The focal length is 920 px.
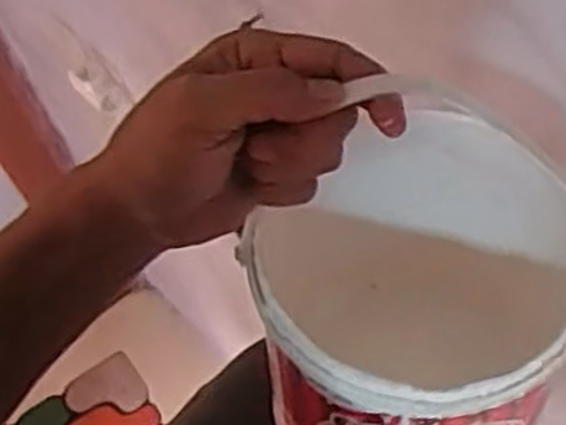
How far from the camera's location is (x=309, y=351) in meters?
0.427

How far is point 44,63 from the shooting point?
1730mm

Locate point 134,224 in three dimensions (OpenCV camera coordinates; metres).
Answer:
(-0.061, 0.005, 0.403)

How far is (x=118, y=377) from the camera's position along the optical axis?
2.299m

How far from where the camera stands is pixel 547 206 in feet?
1.707

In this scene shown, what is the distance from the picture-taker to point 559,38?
55.7 cm

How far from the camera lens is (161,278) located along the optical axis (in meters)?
2.341

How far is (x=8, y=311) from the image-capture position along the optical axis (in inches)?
18.02

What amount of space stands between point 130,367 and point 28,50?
0.904 meters

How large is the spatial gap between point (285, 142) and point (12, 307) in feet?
0.543

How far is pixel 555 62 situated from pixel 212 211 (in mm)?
275

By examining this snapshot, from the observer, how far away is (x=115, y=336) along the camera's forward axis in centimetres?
242.9

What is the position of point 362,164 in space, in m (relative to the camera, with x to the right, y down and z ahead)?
(0.046, -0.028, 0.534)

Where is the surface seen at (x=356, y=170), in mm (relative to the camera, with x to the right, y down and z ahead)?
(43, -24, 538)

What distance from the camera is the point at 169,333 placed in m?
2.407
